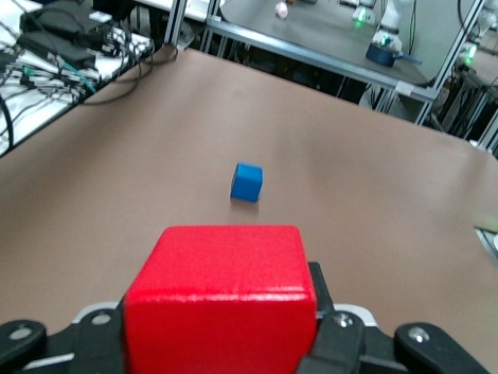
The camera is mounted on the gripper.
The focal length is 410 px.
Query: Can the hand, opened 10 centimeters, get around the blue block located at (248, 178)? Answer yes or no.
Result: Yes
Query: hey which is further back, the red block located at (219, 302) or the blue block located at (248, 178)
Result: The blue block
